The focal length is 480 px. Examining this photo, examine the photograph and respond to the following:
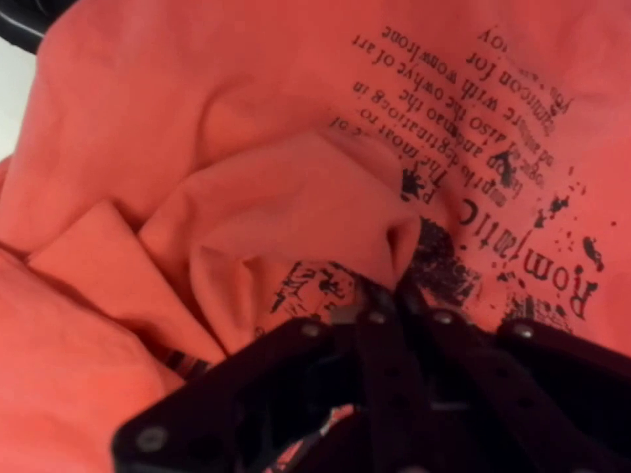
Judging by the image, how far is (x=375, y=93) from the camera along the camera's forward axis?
19.0 cm

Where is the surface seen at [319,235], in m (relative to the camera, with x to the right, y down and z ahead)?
(0.001, 0.000, 0.171)

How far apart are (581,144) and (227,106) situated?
145 mm

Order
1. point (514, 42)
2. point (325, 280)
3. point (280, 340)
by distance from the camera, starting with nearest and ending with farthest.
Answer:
point (280, 340)
point (514, 42)
point (325, 280)

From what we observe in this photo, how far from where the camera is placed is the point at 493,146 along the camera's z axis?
7.17 inches

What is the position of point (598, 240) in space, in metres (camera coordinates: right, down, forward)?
(0.131, 0.002, 0.231)

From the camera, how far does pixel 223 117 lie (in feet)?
0.606

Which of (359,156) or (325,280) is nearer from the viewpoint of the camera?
(359,156)

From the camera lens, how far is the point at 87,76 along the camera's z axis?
0.589 ft

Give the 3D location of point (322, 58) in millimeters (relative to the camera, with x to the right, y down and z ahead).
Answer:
(3, -70, 190)

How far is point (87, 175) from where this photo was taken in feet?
0.611

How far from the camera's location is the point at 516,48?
0.179m

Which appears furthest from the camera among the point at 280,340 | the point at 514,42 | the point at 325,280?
the point at 325,280

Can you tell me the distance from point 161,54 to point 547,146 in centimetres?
15.2

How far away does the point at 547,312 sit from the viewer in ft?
0.713

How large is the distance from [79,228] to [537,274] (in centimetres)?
19.6

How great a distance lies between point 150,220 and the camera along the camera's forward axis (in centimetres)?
18.8

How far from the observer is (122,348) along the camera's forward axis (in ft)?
0.625

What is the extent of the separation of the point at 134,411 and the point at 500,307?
0.532ft

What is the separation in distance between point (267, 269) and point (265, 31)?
97 mm

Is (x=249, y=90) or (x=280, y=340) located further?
(x=249, y=90)

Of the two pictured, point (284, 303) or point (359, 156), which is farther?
point (284, 303)

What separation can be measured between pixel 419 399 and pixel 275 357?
0.034 m
